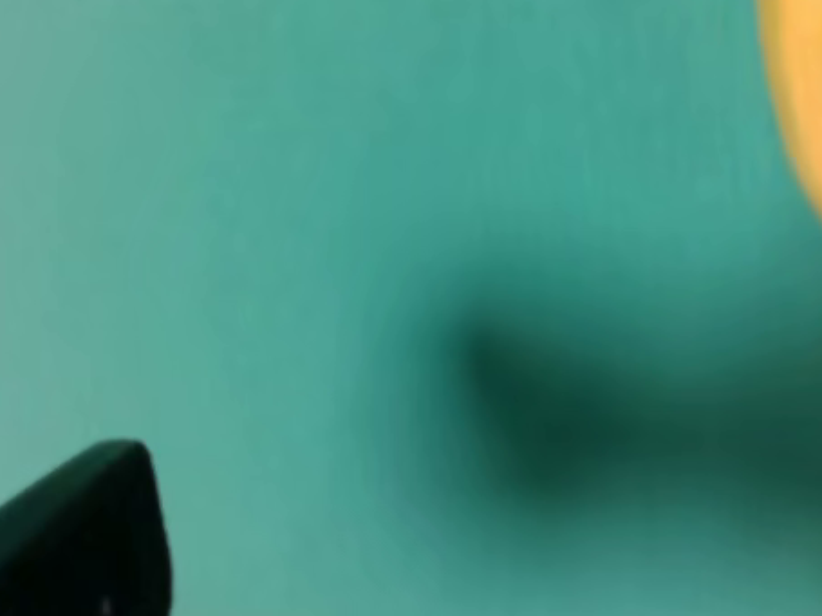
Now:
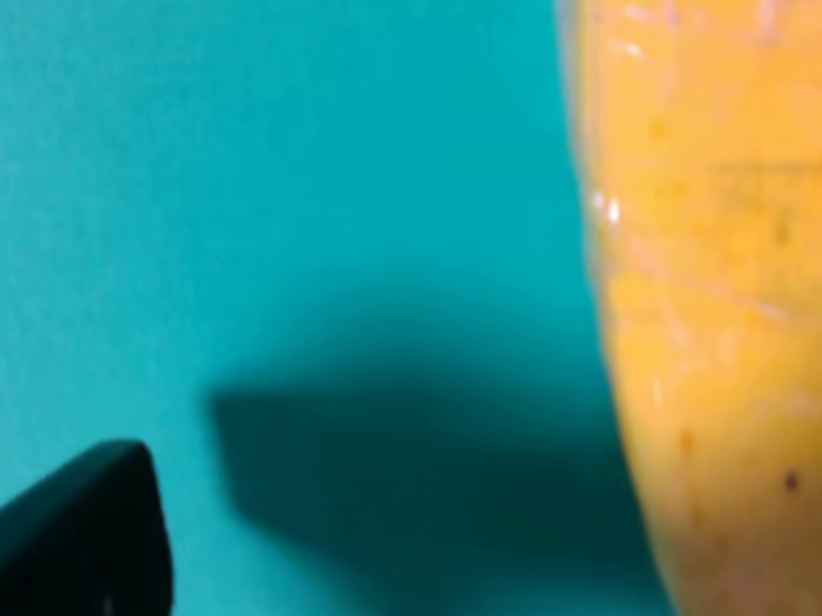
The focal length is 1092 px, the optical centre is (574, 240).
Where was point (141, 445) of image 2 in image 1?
on the gripper
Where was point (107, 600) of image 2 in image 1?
on the gripper
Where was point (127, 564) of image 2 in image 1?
on the gripper
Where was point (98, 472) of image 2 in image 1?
on the gripper
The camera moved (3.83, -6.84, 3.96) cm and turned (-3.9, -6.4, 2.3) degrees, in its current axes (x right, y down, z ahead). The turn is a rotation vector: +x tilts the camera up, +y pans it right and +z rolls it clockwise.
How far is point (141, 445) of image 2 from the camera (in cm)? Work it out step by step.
Match in image 1: it moves with the camera, so can't triangulate
Depth by eye ~ 11.8 cm
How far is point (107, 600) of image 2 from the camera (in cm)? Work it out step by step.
Match in image 1: it moves with the camera, so can't triangulate
Depth by eye ~ 10.6 cm
